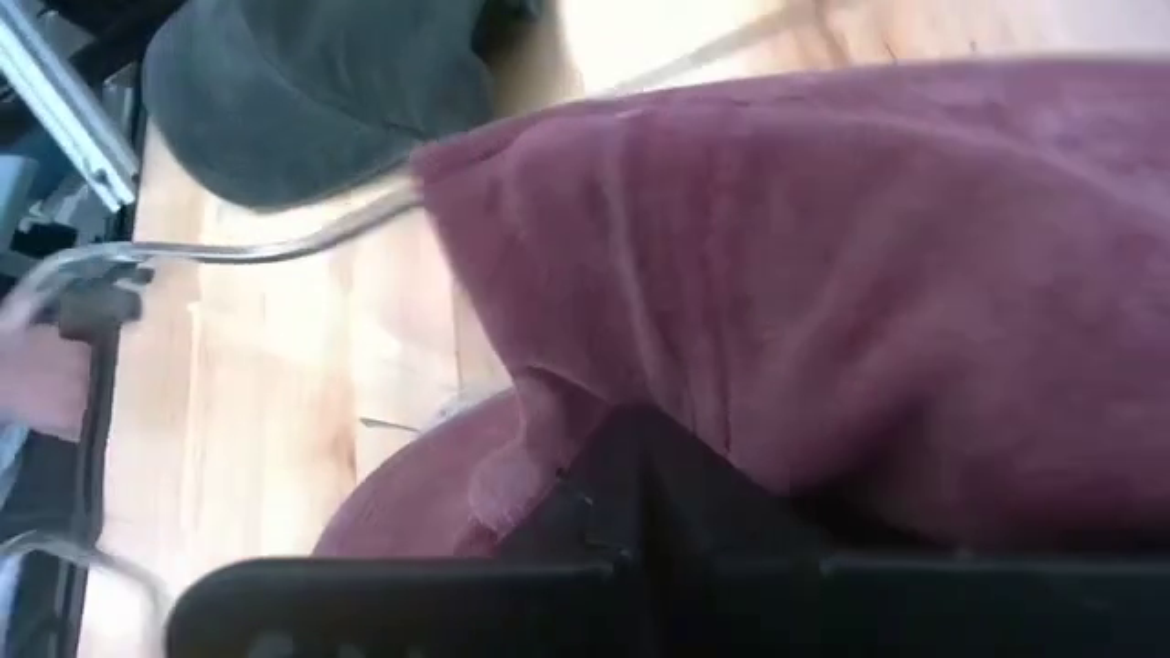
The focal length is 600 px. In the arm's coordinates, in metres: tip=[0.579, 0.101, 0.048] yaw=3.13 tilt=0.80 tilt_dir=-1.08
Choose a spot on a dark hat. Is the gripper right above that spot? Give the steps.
Dark hat: at (298, 88)
Where the gripper would land: (713, 460)
Error right in the picture ≈ -0.133 m
Error up in the picture ≈ 0.133 m
Picture right, in the arm's axes = (cos(yaw), sin(yaw)) = (cos(3.13), sin(3.13)) = (-1.000, 0.012)
Picture up, in the arm's axes = (-sin(yaw), cos(yaw)) = (-0.012, -1.000)
Move = error right · picture right + error up · picture up = -0.133 · (-1.000, 0.012) + 0.133 · (-0.012, -1.000) = (0.131, -0.135) m
Target = tip + move = (0.579, 0.101) + (0.131, -0.135) = (0.710, -0.034) m
Length of the move = √(0.131² + (-0.135)²) = 0.188 m
Lined up (within 0.02 m)? 0.188 ≥ 0.02, so no
